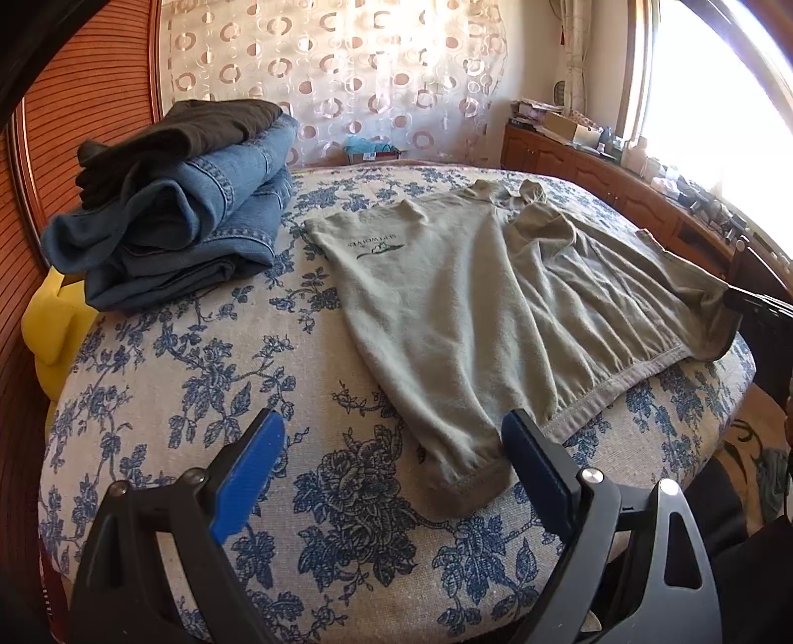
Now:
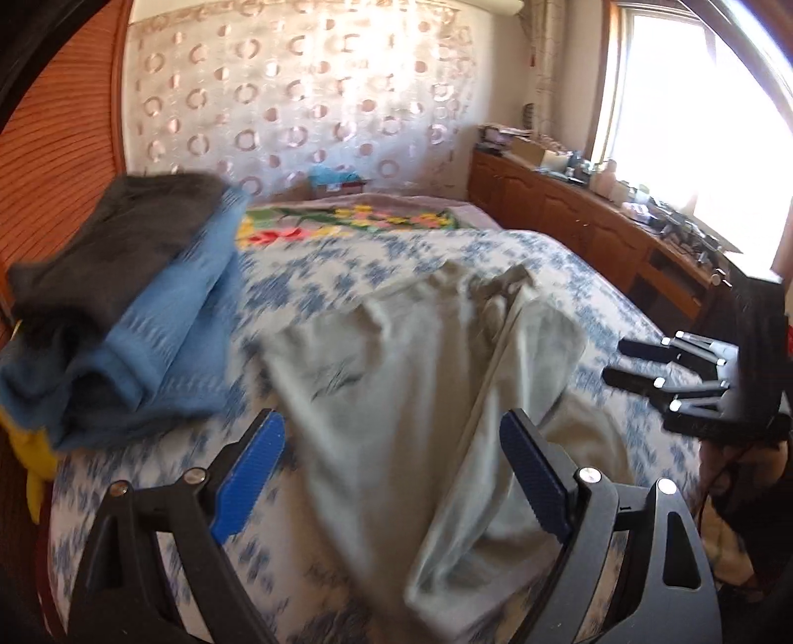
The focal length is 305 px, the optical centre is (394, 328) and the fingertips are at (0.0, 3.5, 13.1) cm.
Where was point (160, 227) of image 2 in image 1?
[232, 114]
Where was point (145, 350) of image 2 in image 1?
[213, 186]
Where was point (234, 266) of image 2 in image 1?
[286, 174]
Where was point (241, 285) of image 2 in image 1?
[291, 194]
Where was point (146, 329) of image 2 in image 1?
[215, 173]
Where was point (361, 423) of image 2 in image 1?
[402, 275]
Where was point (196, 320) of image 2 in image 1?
[253, 194]
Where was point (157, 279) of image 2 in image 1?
[226, 149]
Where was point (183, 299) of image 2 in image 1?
[246, 166]
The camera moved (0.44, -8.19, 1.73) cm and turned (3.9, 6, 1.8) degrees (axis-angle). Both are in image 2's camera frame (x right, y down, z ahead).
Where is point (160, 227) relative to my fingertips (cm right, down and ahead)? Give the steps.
Same point in image 1: (232, 114)
Lens distortion: too large to triangulate
Depth ~ 14.1 cm
Right of the camera ~ -14.7 cm
Down from the camera ~ -6.4 cm
Offset = (right, down, depth) - fingertips = (-14.7, -6.4, 14.1) - (0.0, 3.5, 13.1) = (-14.7, -9.9, 1.0) cm
If I closed now, would that point be between the fingertips? no
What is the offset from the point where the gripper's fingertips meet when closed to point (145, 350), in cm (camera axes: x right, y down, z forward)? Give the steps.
Same point in image 1: (213, 186)
Lens distortion: too large to triangulate
Depth ~ 11.8 cm
Right of the camera ~ -12.8 cm
Down from the camera ~ 1.1 cm
Offset = (right, down, depth) - fingertips = (-12.8, 1.1, 11.8) - (0.0, 3.5, 13.1) = (-12.8, -2.4, -1.3) cm
If I closed now, would that point be between the fingertips? no
